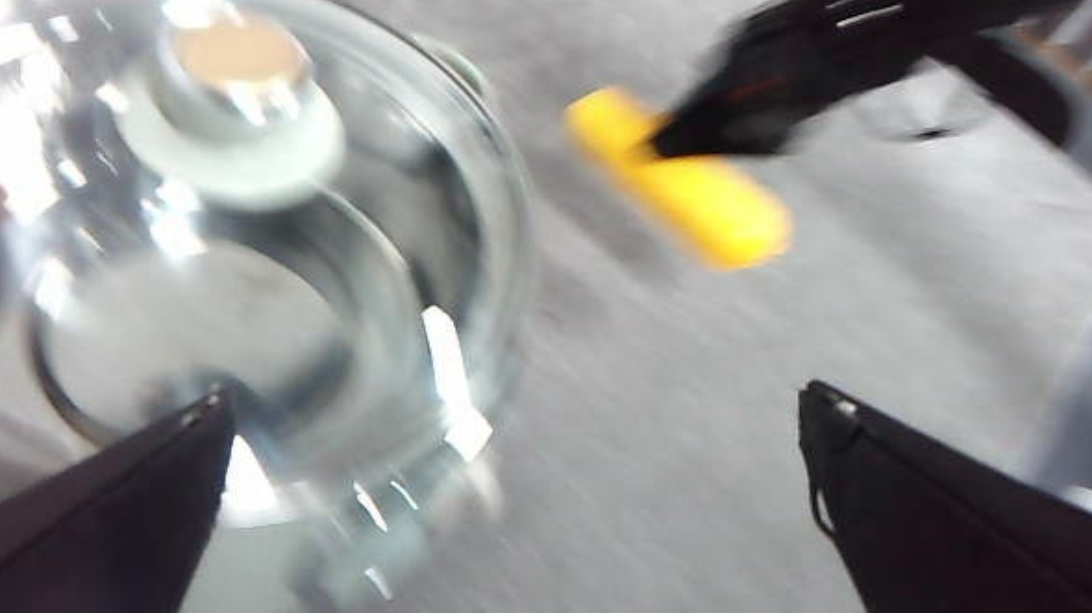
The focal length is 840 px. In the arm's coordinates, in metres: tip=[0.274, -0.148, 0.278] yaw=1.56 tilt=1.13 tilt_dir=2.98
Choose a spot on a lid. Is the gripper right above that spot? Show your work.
Lid: pixel (198, 182)
Going straight down, the gripper lands: below the image
Error right in the image ≈ -0.076 m
Error up in the image ≈ 0.122 m
Image right, in the arm's axes = (cos(yaw), sin(yaw)) = (cos(1.56), sin(1.56)) = (0.011, 1.000)
Image up, in the arm's axes = (-sin(yaw), cos(yaw)) = (-1.000, 0.011)
Move = error right × image right + error up × image up = -0.076 × (0.011, 1.000) + 0.122 × (-1.000, 0.011) = (-0.123, -0.075) m
New position = tip + move = (0.274, -0.148) + (-0.123, -0.075) = (0.151, -0.223) m
Length of the move = √((-0.123)² + (-0.075)²) = 0.144 m
Lined up (within 0.02 m)? 0.144 ≥ 0.02, so no
